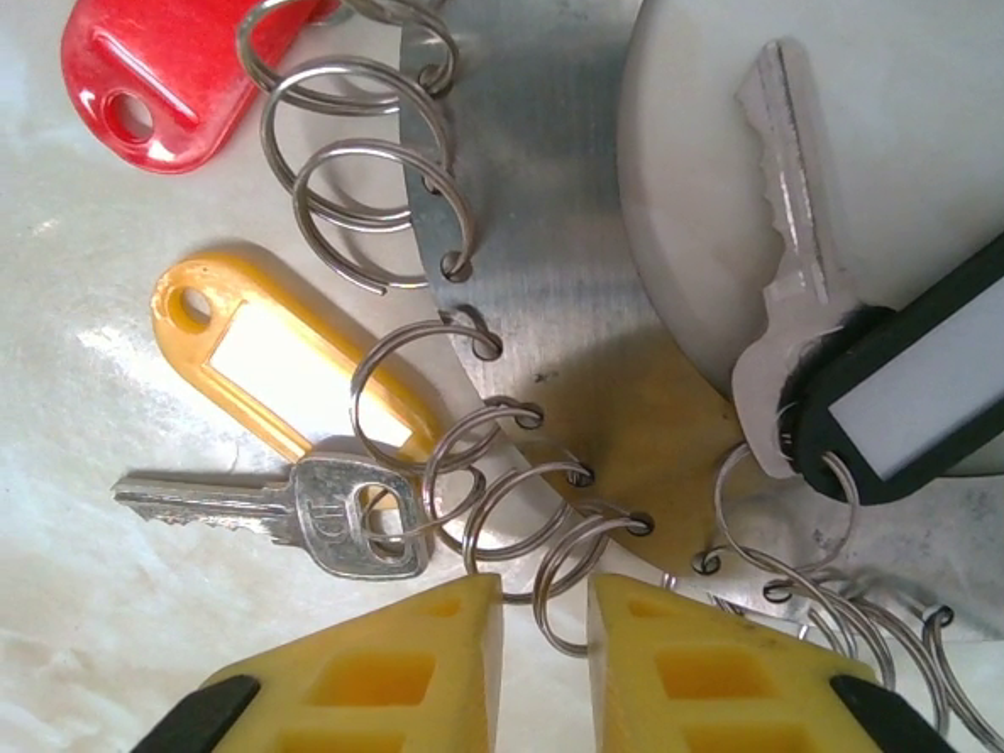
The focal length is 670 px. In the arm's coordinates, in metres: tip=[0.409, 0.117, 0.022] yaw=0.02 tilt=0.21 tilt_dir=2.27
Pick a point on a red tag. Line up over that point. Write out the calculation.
Red tag: at (178, 51)
Where the gripper would land: (554, 565)
Gap right in the picture ≈ -0.047 m
Gap up in the picture ≈ 0.073 m
Picture right, in the arm's axes = (cos(yaw), sin(yaw)) = (cos(0.02), sin(0.02)) = (1.000, 0.020)
Picture up, in the arm's axes = (-sin(yaw), cos(yaw)) = (-0.020, 1.000)
Move = gap right × picture right + gap up × picture up = -0.047 × (1.000, 0.020) + 0.073 × (-0.020, 1.000) = (-0.048, 0.072) m
Goal = tip + move = (0.409, 0.117) + (-0.048, 0.072) = (0.361, 0.189) m
Length of the move = √((-0.048)² + 0.072²) = 0.087 m
Lined up already (within 0.02 m)? 0.087 ≥ 0.02, so no
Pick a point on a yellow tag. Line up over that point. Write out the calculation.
Yellow tag: at (280, 349)
Where the gripper would land: (554, 565)
Gap right in the picture ≈ -0.040 m
Gap up in the picture ≈ 0.033 m
Picture right, in the arm's axes = (cos(yaw), sin(yaw)) = (cos(0.02), sin(0.02)) = (1.000, 0.020)
Picture up, in the arm's axes = (-sin(yaw), cos(yaw)) = (-0.020, 1.000)
Move = gap right × picture right + gap up × picture up = -0.040 × (1.000, 0.020) + 0.033 × (-0.020, 1.000) = (-0.041, 0.032) m
Goal = tip + move = (0.409, 0.117) + (-0.041, 0.032) = (0.368, 0.149) m
Length of the move = √((-0.041)² + 0.032²) = 0.052 m
Lined up already (within 0.02 m)? 0.052 ≥ 0.02, so no
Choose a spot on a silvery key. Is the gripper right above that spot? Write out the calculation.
Silvery key: at (290, 508)
Where the gripper would land: (554, 565)
Gap right in the picture ≈ -0.044 m
Gap up in the picture ≈ 0.006 m
Picture right, in the arm's axes = (cos(yaw), sin(yaw)) = (cos(0.02), sin(0.02)) = (1.000, 0.020)
Picture up, in the arm's axes = (-sin(yaw), cos(yaw)) = (-0.020, 1.000)
Move = gap right × picture right + gap up × picture up = -0.044 × (1.000, 0.020) + 0.006 × (-0.020, 1.000) = (-0.044, 0.005) m
Goal = tip + move = (0.409, 0.117) + (-0.044, 0.005) = (0.365, 0.122) m
Length of the move = √((-0.044)² + 0.005²) = 0.044 m
Lined up (within 0.02 m)? 0.044 ≥ 0.02, so no
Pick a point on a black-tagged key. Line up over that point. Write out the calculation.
Black-tagged key: at (948, 366)
Where the gripper would land: (554, 565)
Gap right in the picture ≈ 0.050 m
Gap up in the picture ≈ 0.035 m
Picture right, in the arm's axes = (cos(yaw), sin(yaw)) = (cos(0.02), sin(0.02)) = (1.000, 0.020)
Picture up, in the arm's axes = (-sin(yaw), cos(yaw)) = (-0.020, 1.000)
Move = gap right × picture right + gap up × picture up = 0.050 × (1.000, 0.020) + 0.035 × (-0.020, 1.000) = (0.049, 0.036) m
Goal = tip + move = (0.409, 0.117) + (0.049, 0.036) = (0.458, 0.153) m
Length of the move = √(0.049² + 0.036²) = 0.061 m
Lined up already (within 0.02 m)? 0.061 ≥ 0.02, so no
